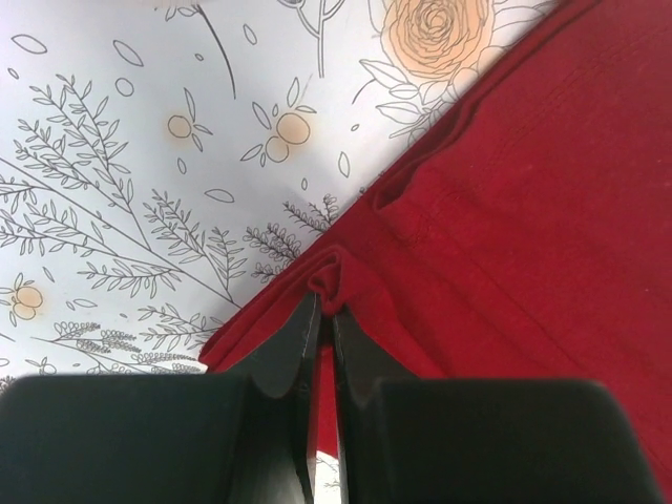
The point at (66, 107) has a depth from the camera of 15cm.
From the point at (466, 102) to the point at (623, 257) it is 11cm.
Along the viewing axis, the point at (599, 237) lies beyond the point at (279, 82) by 4cm.
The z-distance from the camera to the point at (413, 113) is 16cm.
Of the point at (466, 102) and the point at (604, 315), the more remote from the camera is the point at (604, 315).
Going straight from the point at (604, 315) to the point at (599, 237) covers 4cm.
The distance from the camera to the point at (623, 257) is 19cm.
